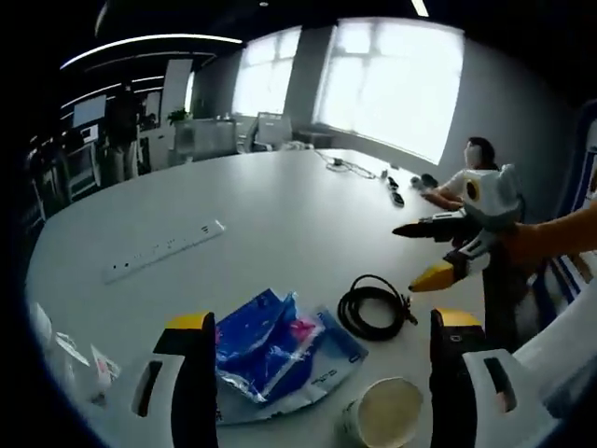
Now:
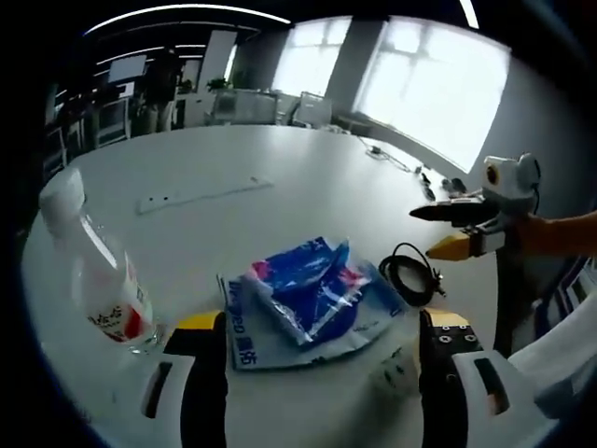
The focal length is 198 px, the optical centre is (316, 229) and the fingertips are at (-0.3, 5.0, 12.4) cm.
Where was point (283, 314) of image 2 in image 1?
[230, 382]
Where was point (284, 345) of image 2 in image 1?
[242, 404]
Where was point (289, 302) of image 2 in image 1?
[238, 369]
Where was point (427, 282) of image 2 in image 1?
[396, 312]
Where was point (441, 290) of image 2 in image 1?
[412, 318]
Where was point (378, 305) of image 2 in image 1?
[336, 353]
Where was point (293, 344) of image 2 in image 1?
[250, 403]
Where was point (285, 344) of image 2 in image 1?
[243, 404]
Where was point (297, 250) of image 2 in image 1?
[243, 309]
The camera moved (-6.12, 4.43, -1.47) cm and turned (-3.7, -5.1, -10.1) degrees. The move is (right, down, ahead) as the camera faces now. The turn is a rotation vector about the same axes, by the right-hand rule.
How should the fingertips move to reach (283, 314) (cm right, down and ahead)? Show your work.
Match in image 1: (230, 382)
Lens distortion: too large to triangulate
Estimated depth ≈ 16.0 cm
Right of the camera ≈ -2.9 cm
Down from the camera ≈ 7.3 cm
Offset = (right, down, depth) − fingertips = (-2.9, 7.3, 16.0) − (-0.3, 5.0, 12.4) = (-2.6, 2.3, 3.6) cm
Between the fingers? no
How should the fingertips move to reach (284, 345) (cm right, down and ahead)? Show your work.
Match in image 1: (242, 404)
Lens distortion: too large to triangulate
Estimated depth ≈ 16.5 cm
Right of the camera ≈ -3.1 cm
Down from the camera ≈ 11.1 cm
Offset = (right, down, depth) − fingertips = (-3.1, 11.1, 16.5) − (-0.3, 5.0, 12.4) = (-2.8, 6.1, 4.1) cm
Between the fingers? no
